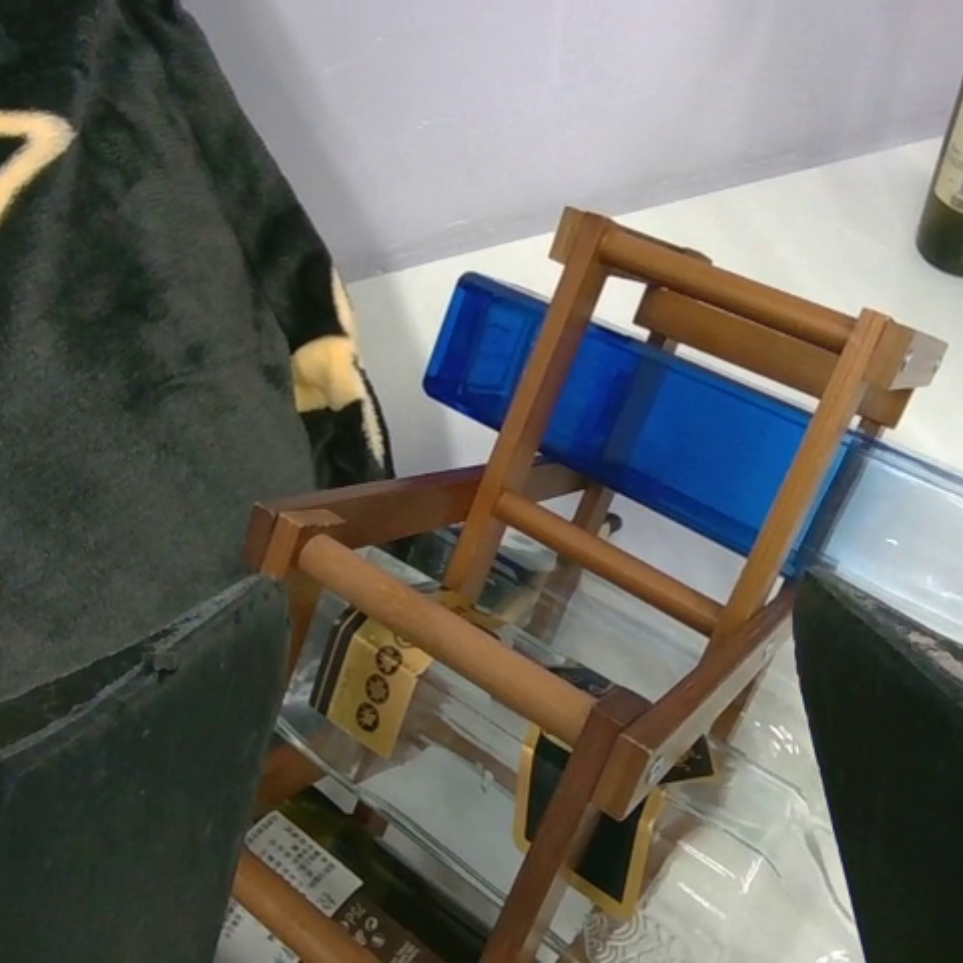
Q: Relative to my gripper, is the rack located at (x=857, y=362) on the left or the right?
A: Right
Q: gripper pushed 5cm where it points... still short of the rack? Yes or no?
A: Yes
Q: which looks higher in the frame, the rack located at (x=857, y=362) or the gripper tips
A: The rack located at (x=857, y=362)
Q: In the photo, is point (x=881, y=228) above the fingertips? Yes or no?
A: Yes
